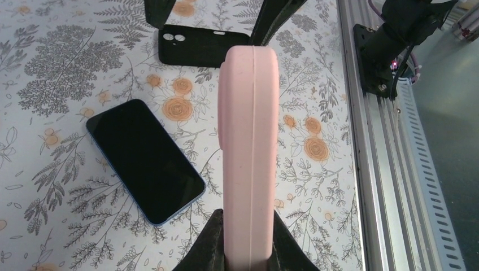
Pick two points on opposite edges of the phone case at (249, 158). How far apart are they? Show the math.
True size ≈ 1.2 cm
Opposite edges: (223, 158), (275, 158)
Size in the image = 275 - 223 = 52 px
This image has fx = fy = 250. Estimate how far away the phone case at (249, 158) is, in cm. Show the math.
Depth = focal length · true size / size in the image = 250 · 1.2 / 52 = 5.8 cm
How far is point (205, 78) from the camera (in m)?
0.37
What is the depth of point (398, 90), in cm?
47.7
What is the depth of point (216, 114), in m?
0.34
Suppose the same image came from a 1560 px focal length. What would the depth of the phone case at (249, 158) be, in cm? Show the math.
Depth = focal length · true size / size in the image = 1560 · 1.2 / 52 = 36.0 cm
